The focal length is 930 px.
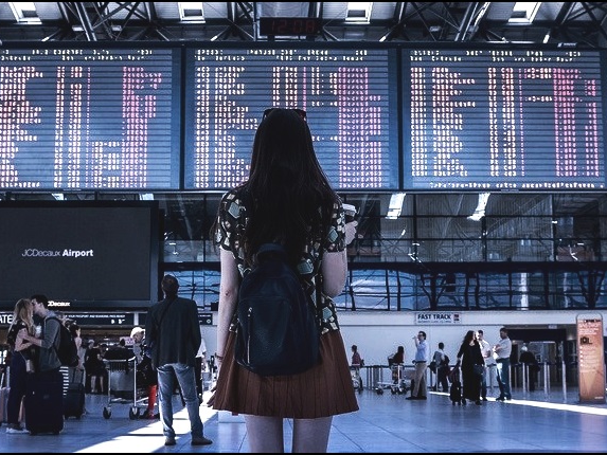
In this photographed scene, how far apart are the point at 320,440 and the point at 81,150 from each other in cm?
819

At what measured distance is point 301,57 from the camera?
10376 mm

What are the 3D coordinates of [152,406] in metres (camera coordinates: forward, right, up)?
(13.39, -2.18, -2.58)

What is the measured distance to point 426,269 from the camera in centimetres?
3528

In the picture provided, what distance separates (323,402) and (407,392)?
2540cm

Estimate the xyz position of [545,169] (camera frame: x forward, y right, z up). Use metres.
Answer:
(10.32, 2.67, 0.64)

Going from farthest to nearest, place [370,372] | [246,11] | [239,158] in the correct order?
[370,372], [246,11], [239,158]

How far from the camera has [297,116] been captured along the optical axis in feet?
9.16

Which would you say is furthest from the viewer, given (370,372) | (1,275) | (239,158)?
(370,372)

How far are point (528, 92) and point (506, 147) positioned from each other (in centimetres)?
70

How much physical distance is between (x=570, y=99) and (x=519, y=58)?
2.40 feet

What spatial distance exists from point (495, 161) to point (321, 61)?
222cm

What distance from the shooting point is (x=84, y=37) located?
22.6m

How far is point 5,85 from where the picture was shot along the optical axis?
10.4m

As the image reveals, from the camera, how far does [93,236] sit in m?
13.1

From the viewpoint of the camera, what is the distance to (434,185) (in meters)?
10.2

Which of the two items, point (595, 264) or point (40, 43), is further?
point (595, 264)

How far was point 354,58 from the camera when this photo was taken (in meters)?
10.5

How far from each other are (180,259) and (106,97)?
993 inches

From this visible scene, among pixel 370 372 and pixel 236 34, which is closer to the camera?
pixel 236 34

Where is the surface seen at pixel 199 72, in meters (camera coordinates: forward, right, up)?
(10.44, -1.16, 1.74)

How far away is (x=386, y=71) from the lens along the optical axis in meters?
10.5

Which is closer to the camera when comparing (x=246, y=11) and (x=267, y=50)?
(x=267, y=50)
